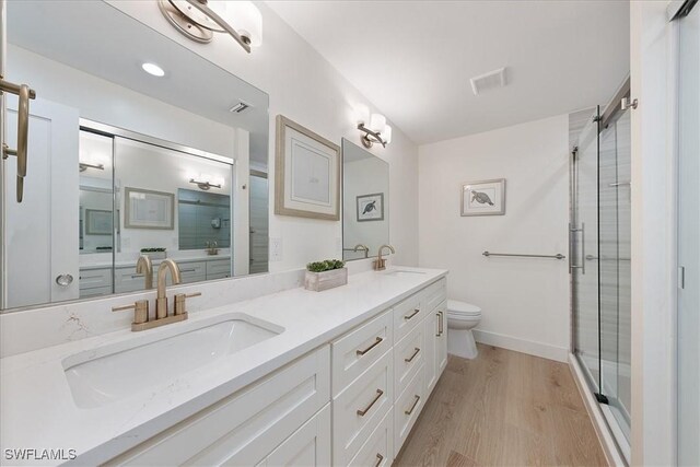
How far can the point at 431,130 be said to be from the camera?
2.63 metres

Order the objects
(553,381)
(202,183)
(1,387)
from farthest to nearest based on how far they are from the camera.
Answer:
1. (553,381)
2. (202,183)
3. (1,387)

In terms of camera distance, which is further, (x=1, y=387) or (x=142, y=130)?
(x=142, y=130)

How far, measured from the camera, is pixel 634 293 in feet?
3.20

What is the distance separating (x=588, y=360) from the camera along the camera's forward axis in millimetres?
1873

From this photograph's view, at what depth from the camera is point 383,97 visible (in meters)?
2.06

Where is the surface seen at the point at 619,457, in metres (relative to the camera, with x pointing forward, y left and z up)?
(1.17, -1.26, -1.05)

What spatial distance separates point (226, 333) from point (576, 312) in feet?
8.97

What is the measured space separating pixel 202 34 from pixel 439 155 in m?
2.49

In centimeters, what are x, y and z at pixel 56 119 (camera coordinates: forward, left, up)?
(69, 81, 31)

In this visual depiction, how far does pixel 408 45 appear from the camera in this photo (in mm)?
1495

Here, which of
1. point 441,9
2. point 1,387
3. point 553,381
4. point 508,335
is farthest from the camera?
point 508,335

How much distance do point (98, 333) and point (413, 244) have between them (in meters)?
2.62

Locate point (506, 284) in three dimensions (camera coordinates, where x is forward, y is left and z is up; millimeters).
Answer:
(2502, -1572, -515)

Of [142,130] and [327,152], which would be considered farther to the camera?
[327,152]

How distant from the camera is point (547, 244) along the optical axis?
231 cm

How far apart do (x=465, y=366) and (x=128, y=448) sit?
2349 mm

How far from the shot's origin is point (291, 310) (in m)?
0.95

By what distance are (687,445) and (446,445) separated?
0.90 m

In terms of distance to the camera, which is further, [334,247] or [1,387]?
[334,247]

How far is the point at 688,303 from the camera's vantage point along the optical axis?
84cm

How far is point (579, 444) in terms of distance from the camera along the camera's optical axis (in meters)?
1.34

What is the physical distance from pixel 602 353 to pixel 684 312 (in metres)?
1.09
